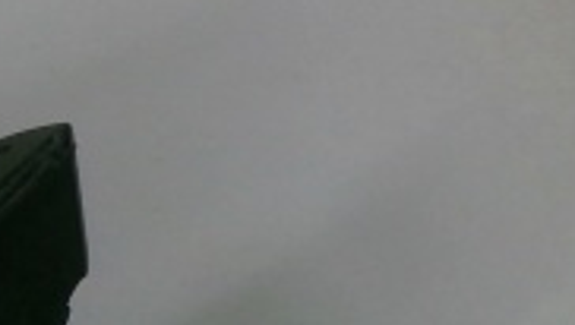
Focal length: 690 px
<question>i need the depth for point (371, 216)
Reply in plain English.</question>
<answer>About 164 mm from the camera.</answer>
<question>i need the depth for point (134, 197)
Reply in plain English.</question>
<answer>About 160 mm from the camera.</answer>
<question>i need the depth for point (326, 298)
Reply in plain English.</question>
<answer>About 151 mm from the camera.</answer>
<question>i need the depth for point (412, 247)
Reply in plain English.</question>
<answer>About 160 mm from the camera.</answer>
